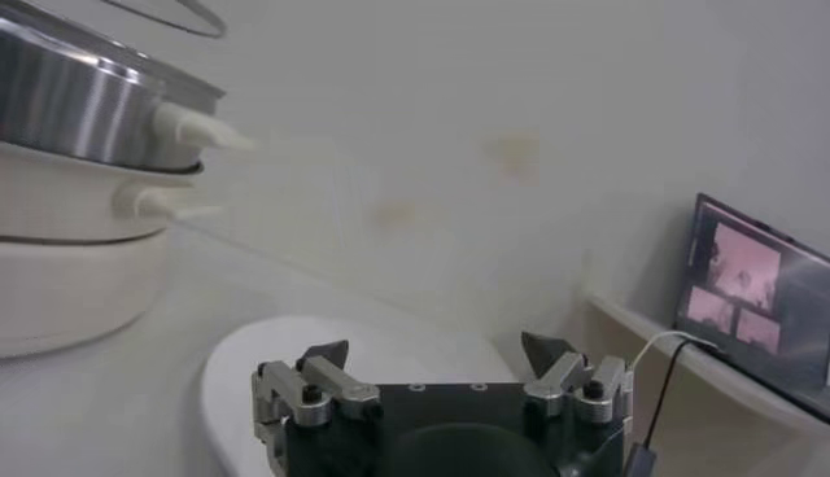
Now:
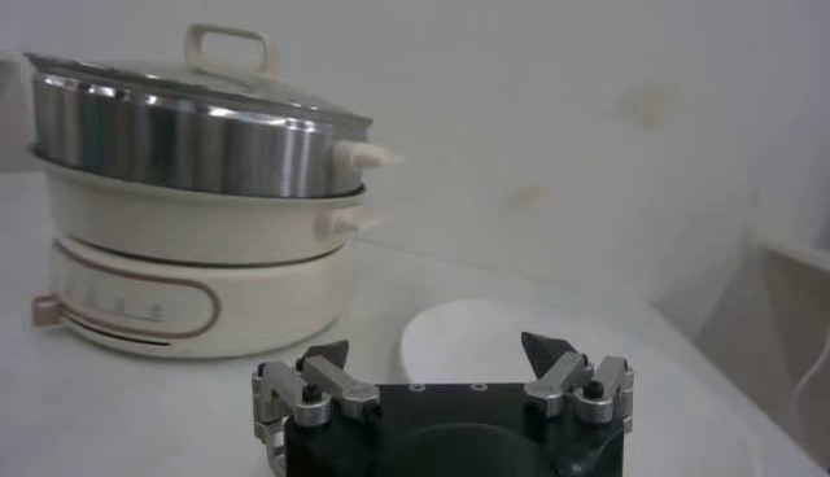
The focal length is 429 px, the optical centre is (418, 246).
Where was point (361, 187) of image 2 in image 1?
[196, 167]
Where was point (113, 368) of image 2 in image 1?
out of view
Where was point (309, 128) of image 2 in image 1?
[131, 79]
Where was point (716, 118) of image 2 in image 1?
[569, 181]
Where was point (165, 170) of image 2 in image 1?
out of view
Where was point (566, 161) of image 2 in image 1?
[436, 191]
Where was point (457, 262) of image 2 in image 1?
[309, 273]
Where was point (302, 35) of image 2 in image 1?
out of view
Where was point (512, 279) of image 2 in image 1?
[365, 300]
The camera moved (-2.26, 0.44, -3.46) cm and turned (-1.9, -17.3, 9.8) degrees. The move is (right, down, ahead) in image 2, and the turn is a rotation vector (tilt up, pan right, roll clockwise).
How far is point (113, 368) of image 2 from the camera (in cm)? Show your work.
Same point in image 1: out of view, so can't triangulate
Estimated depth ≈ 33.9 cm
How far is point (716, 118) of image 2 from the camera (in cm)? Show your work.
Same point in image 1: (569, 181)
Lens distortion: small
With the camera's turn undone = (569, 181) rotated by (1.9, 17.3, -9.8) degrees = (720, 112)
Parallax in y = 112 − 118 = -6 px, too small to triangulate
Estimated depth ≈ 68.5 cm
